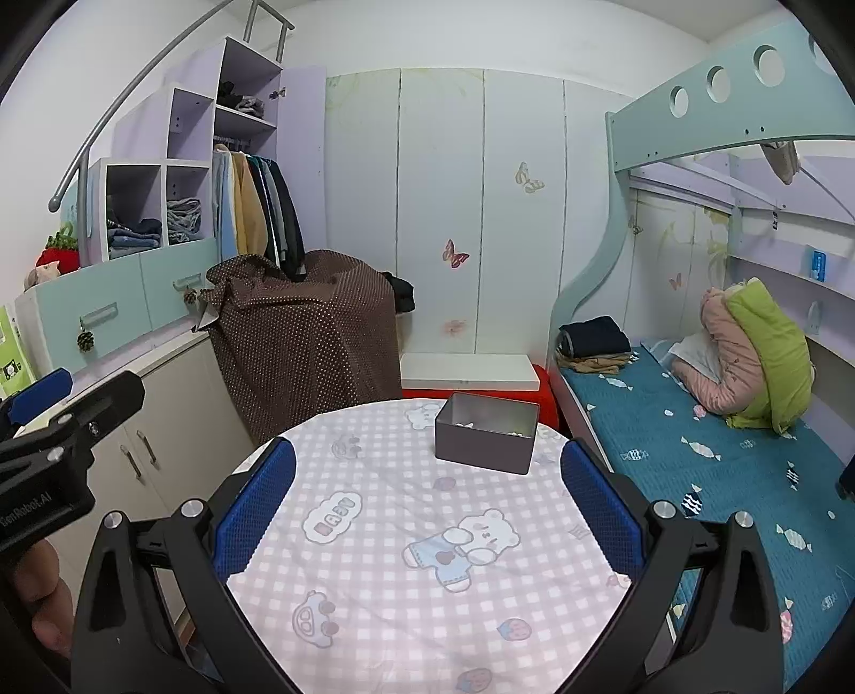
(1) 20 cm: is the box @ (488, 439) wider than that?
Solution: no
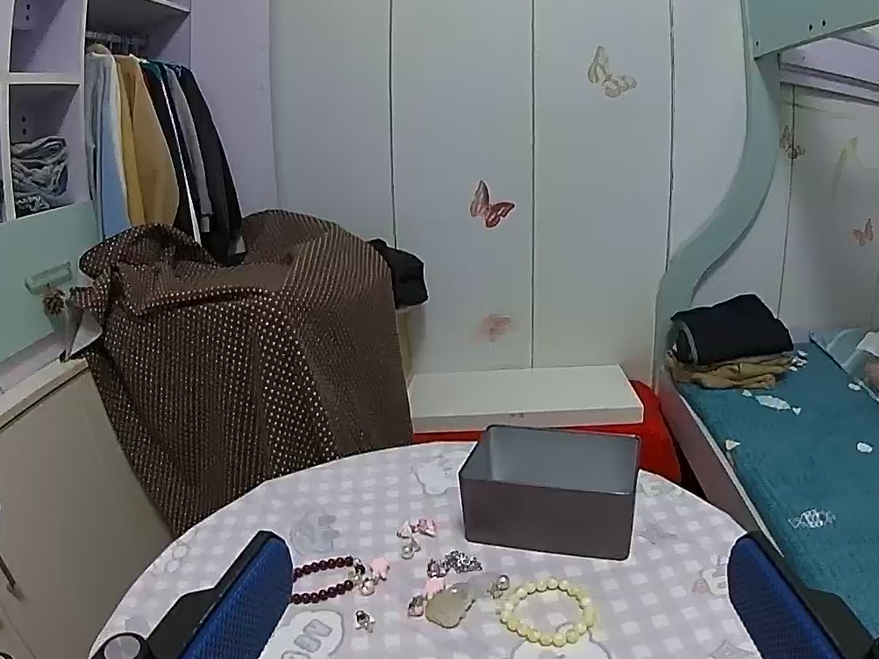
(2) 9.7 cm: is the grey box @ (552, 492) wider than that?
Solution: yes
